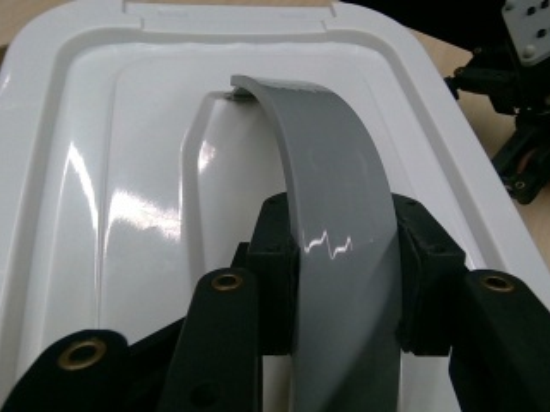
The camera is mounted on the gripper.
* **distance camera to point (158,287) (millimeters):** 173
* **line length point (179,186) to point (354,311) (millimeters):** 144
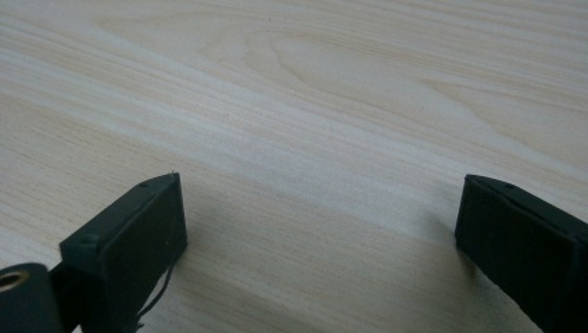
* **distance camera to point (153,254) (millimeters):** 69
* **line length point (569,257) to point (153,254) (millimeters):** 85
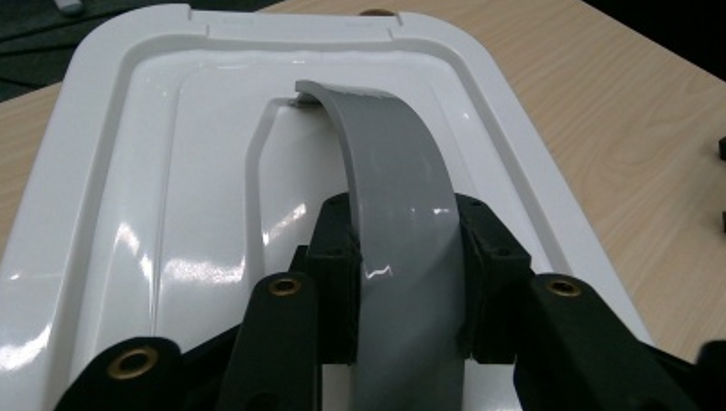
* **distance camera to point (593,73) (millimeters):** 401
* **line length point (593,73) to point (429,226) (millimeters):** 410
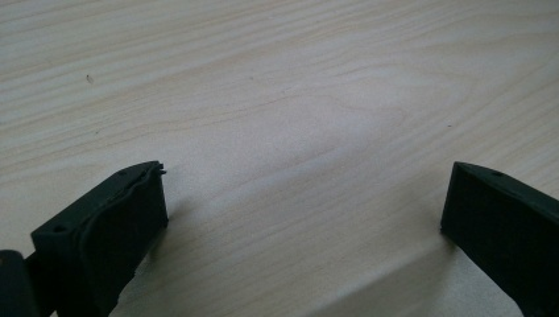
* **distance camera to point (456,33) (millimeters):** 139
* **line length point (309,241) to point (77,89) (millimeters):** 116
